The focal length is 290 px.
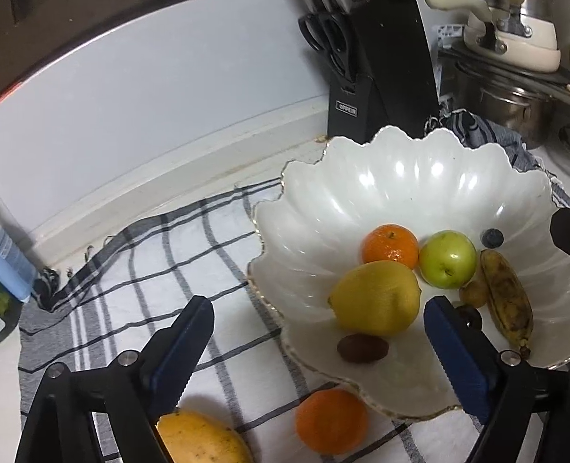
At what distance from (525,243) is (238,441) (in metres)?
0.295

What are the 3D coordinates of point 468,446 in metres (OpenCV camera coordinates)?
(0.122, 0.154, 0.130)

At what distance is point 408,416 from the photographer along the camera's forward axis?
10.8 cm

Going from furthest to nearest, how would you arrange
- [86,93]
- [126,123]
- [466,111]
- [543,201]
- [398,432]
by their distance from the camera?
[466,111] → [126,123] → [86,93] → [543,201] → [398,432]

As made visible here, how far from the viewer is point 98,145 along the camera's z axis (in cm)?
31.5

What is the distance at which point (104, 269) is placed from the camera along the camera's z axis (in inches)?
12.44

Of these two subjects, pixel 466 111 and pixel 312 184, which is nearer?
pixel 312 184

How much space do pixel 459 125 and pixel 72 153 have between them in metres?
0.535

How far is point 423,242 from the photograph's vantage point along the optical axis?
0.263 meters

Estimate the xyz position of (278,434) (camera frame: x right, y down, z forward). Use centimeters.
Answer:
(-0.9, 14.6, 17.2)

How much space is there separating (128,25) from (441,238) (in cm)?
39.7

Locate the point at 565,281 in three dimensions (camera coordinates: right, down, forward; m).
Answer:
(0.220, 0.044, 0.147)

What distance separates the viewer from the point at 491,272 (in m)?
0.192

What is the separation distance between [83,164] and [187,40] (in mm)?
211

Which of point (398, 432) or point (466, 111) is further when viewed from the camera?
point (466, 111)

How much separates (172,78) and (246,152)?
0.498ft

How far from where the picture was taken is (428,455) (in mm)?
136

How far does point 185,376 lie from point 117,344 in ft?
0.732

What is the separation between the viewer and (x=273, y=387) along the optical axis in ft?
0.654

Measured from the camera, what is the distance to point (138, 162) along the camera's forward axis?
0.359 metres

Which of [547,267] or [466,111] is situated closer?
[547,267]

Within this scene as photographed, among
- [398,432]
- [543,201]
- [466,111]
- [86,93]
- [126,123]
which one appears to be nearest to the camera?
[398,432]

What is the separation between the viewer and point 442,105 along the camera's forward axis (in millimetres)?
367
